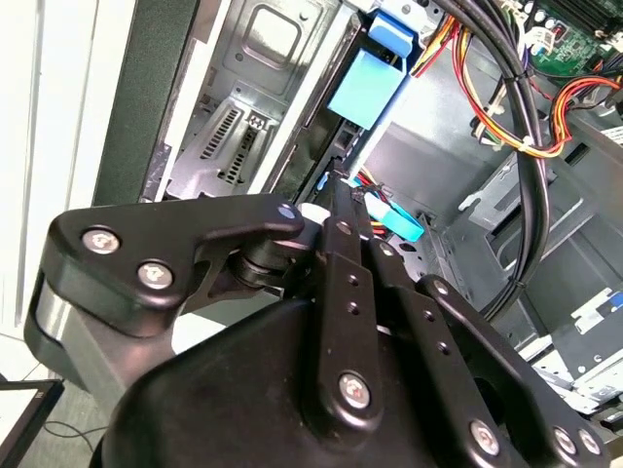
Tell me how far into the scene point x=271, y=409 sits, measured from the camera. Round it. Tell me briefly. Around 6 cm.
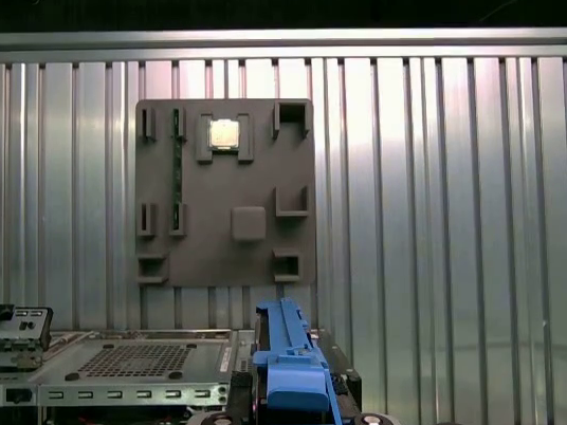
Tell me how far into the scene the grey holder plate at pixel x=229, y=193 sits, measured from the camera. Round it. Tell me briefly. Around 48 cm.
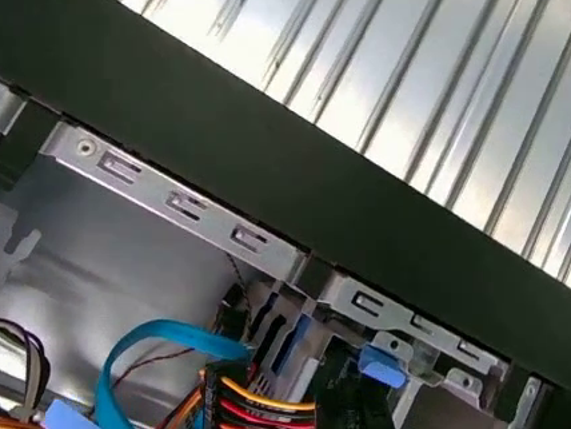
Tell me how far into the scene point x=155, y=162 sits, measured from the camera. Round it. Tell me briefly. Around 16 cm.
